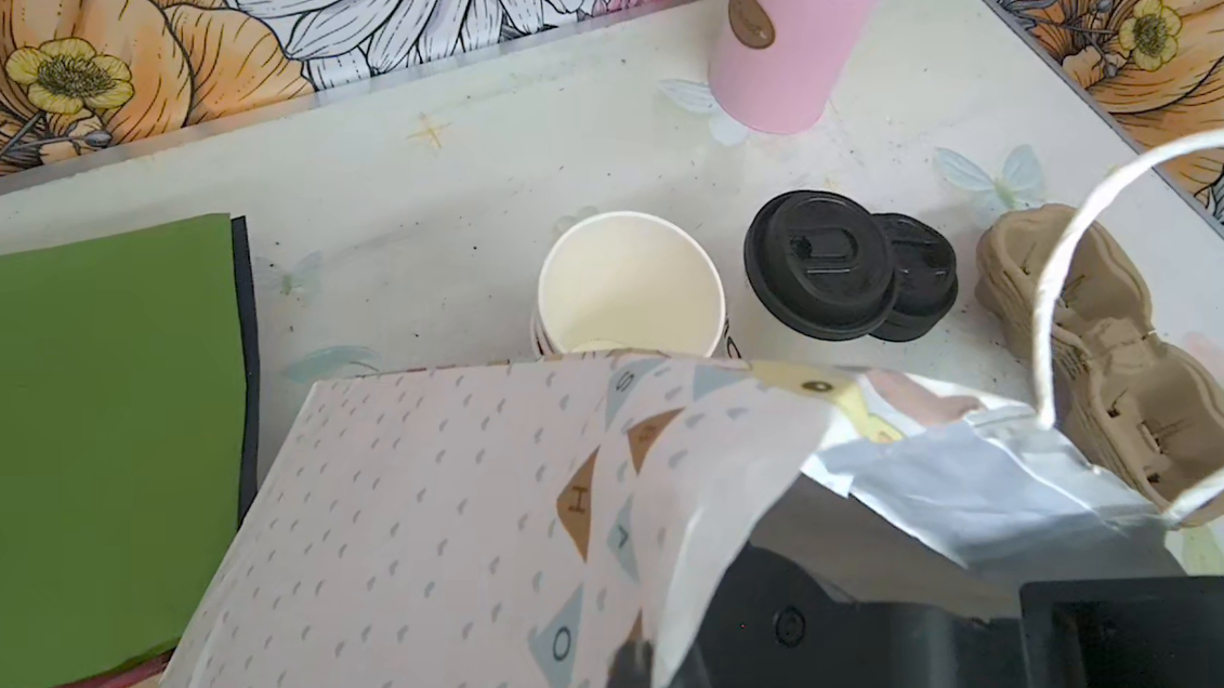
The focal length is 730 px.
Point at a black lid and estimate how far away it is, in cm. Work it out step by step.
Pixel: (818, 260)
Opposite edges: (745, 265), (894, 265)
Size in the image = 894 - 745 = 149 px
True size ~ 8.2 cm
Depth = focal length * true size / size in the image = 730 * 8.2 / 149 = 40.2 cm
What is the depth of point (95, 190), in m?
0.475
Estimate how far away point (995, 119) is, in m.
0.673
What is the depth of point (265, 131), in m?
0.523
